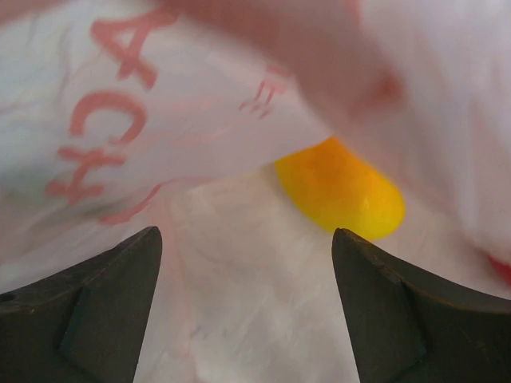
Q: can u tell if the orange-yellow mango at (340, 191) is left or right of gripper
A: In the photo, the orange-yellow mango at (340, 191) is found to the right of the gripper.
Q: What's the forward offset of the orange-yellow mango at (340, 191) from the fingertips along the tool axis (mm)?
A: Only counting the approach direction, the orange-yellow mango at (340, 191) is forward of the fingertip plane by 35mm.
